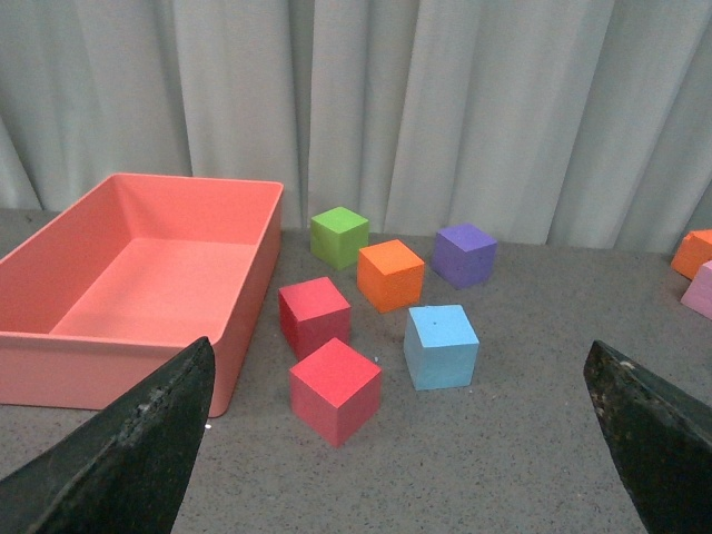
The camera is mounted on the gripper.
Work out how far the spot at <176, 406> is from the camera's viewpoint.

7.9 centimetres

Which object lies further away from the lens, the spot at <196, 151> or the spot at <452, 463>?

the spot at <196, 151>

Tell me how far into the scene the spot at <429, 358> sits, measured from the camera.

42.8 centimetres

Depth ordering question: the spot at <176, 374> in front of the spot at <661, 346> relative to the camera? Reply YES or NO.

YES

how far away is the spot at <324, 96> from the camera in this shot

59.6 centimetres

Can you measure the spot at <176, 406> to the spot at <324, 96>?

58.0 centimetres

I'd like to know the distance between the spot at <429, 358> and the spot at <196, 151>.

47.0 centimetres

